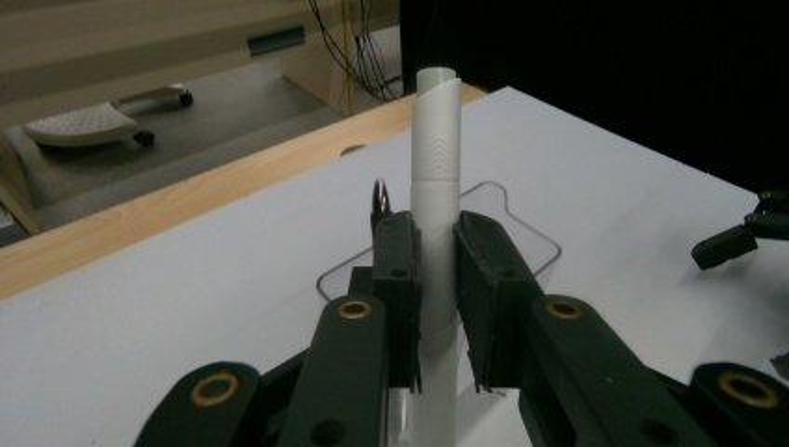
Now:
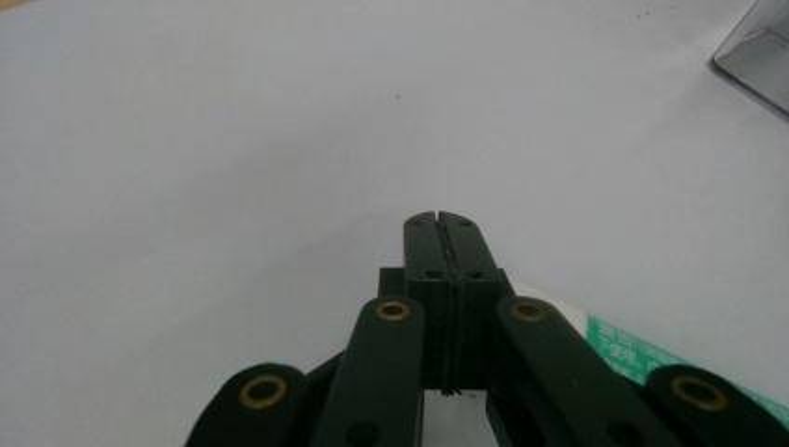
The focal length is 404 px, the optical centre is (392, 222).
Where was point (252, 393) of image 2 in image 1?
on the gripper
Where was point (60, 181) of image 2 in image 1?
out of view
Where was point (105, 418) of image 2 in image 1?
out of view
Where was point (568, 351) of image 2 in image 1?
on the gripper
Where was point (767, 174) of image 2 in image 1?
out of view
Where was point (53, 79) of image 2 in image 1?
out of view
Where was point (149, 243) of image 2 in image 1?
out of view
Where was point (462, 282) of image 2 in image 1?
on the gripper
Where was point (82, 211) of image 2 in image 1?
out of view
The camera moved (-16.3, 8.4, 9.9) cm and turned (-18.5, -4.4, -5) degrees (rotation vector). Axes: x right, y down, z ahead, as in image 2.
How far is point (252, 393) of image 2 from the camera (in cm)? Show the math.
Match in image 1: it moves with the camera, so can't triangulate
Depth by eye ≈ 5.7 cm
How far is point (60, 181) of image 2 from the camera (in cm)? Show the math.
Match in image 1: out of view, so can't triangulate
Depth by eye ≈ 15.1 cm
